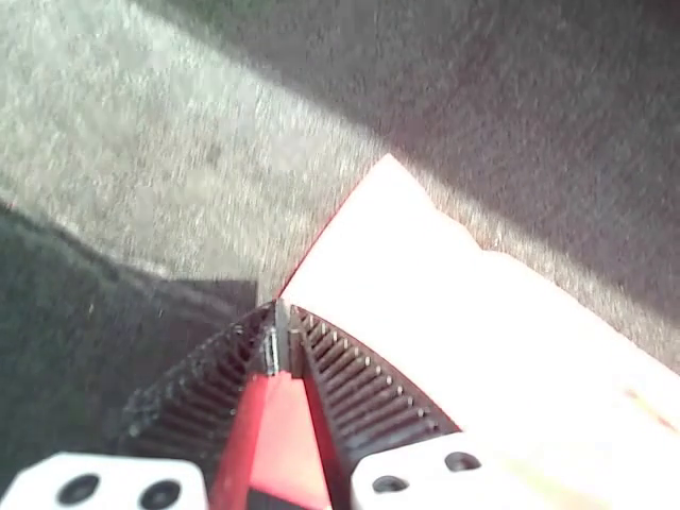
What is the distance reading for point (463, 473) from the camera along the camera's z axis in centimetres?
7.5

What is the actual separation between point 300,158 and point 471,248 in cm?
8.1

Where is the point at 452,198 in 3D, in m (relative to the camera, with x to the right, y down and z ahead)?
(0.048, -0.023, 0.204)

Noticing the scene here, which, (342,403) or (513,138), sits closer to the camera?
(342,403)

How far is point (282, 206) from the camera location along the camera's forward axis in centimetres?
20.3

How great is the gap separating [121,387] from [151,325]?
0.030 metres

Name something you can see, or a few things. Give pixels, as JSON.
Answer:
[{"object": "red shirt", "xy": [446, 308]}]

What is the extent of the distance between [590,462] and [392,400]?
16.4 cm

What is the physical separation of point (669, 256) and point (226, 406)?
20.6cm

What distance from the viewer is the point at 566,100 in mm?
202

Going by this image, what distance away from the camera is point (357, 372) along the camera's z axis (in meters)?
0.102

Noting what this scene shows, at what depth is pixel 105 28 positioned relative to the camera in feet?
0.640

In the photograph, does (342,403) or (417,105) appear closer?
(342,403)

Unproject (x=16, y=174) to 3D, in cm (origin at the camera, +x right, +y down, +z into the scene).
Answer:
(-13.3, -3.2, 19.8)

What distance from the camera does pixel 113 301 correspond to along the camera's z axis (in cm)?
20.4

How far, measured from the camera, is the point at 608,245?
0.208m

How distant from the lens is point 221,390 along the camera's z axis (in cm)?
9.5
